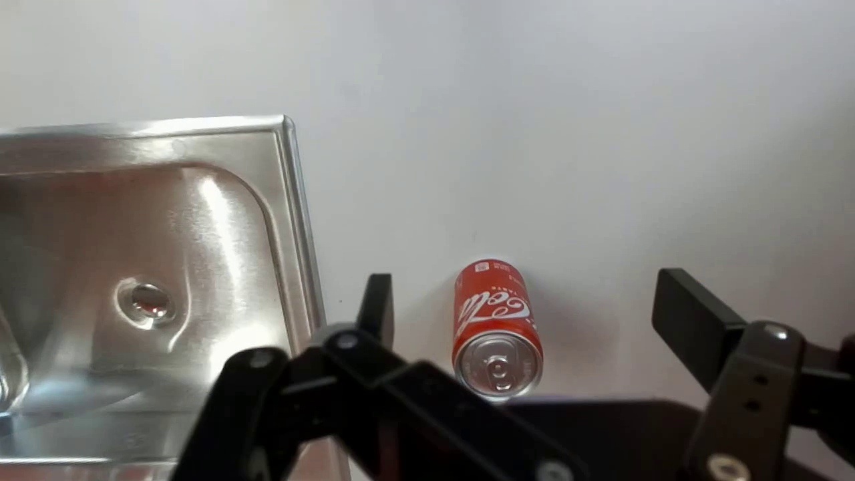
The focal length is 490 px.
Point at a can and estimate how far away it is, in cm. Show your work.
Location: (497, 351)
Opposite edges: (454, 329), (536, 329)
Size in the image = 536 − 454 = 82 px
Actual size ≈ 5.2 cm
Depth = focal length × actual size ÷ size in the image = 490 × 5.2 ÷ 82 = 31.1 cm
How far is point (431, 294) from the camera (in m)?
0.406
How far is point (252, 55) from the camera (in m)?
0.336
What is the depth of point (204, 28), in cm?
33.1
